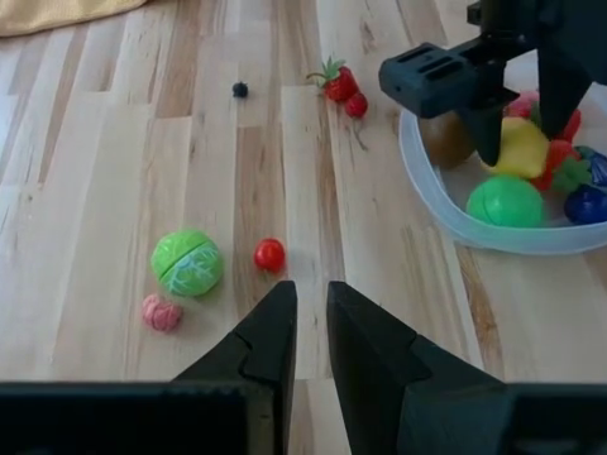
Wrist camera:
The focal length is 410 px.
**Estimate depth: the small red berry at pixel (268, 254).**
11.8 inches

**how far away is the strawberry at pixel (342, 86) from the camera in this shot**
14.8 inches

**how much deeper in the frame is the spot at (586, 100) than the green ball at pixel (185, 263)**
4.1 inches

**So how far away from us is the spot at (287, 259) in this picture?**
12.4 inches

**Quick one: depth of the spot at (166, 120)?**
15.1 inches

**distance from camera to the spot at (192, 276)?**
10.9 inches

